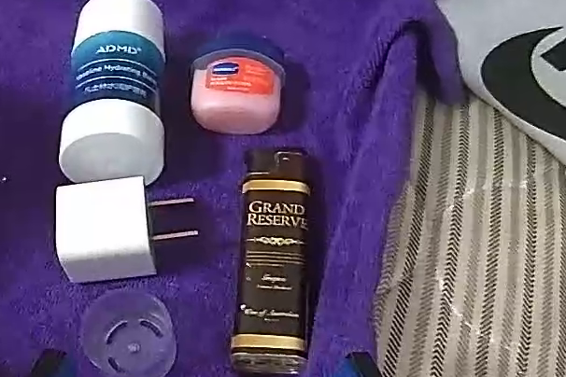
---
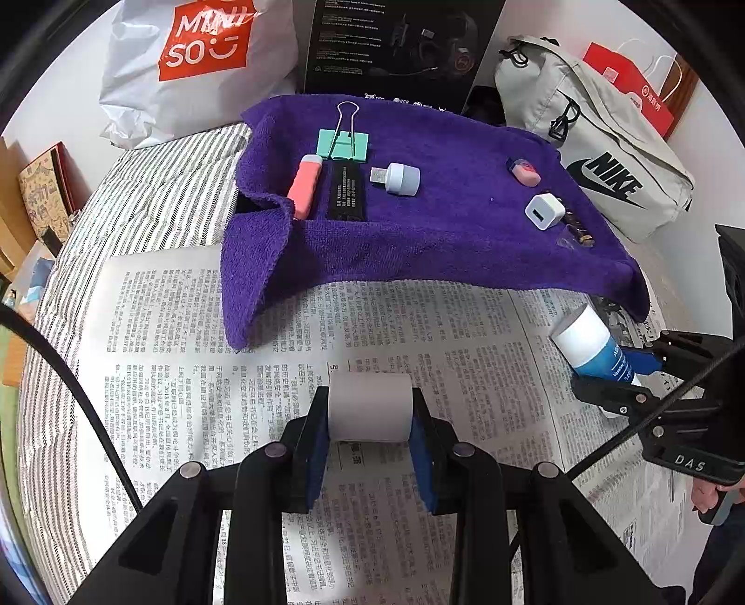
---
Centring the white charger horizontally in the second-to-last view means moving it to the right.
